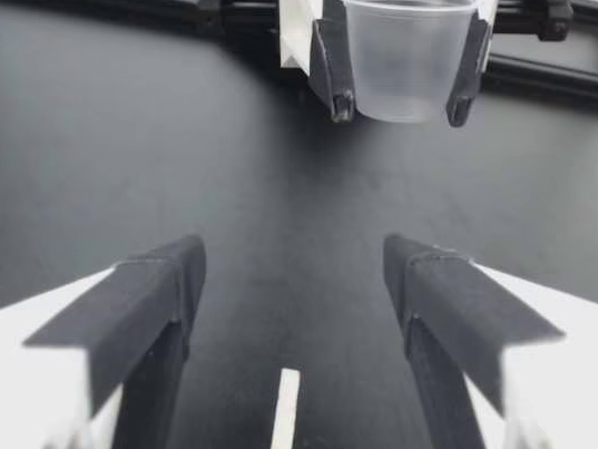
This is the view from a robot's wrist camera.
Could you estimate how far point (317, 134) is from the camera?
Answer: 49.9 centimetres
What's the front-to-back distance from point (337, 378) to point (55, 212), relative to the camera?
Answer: 5.6 centimetres
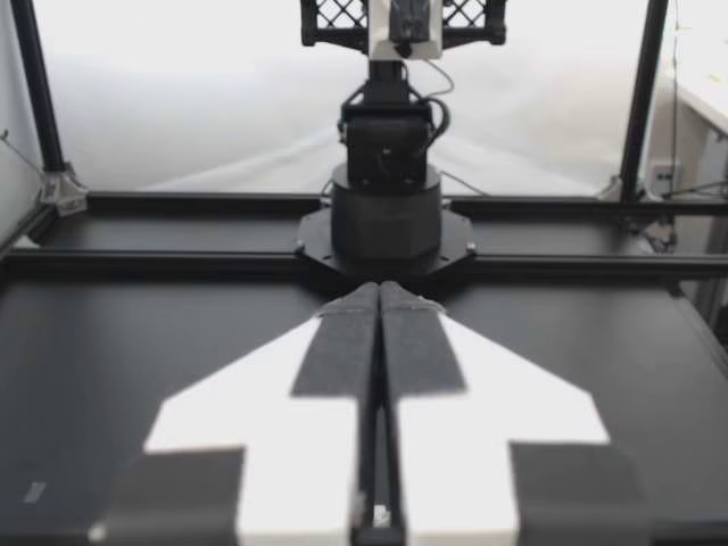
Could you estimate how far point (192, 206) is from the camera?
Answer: 93.9 centimetres
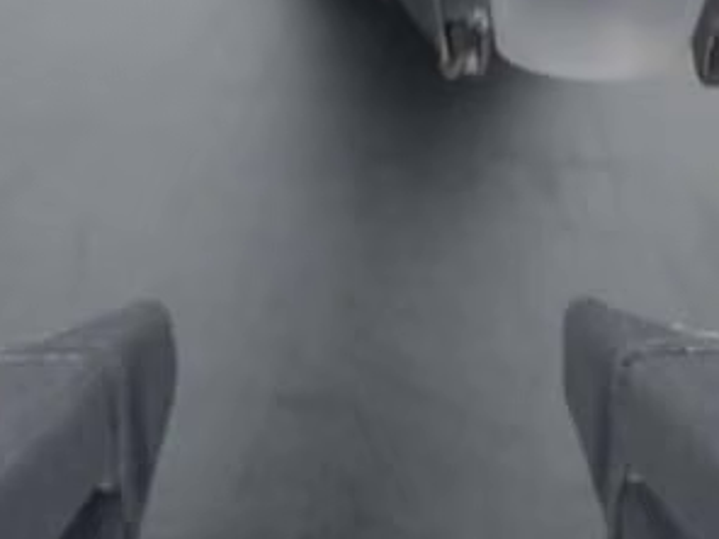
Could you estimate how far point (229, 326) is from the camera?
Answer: 40.2 centimetres
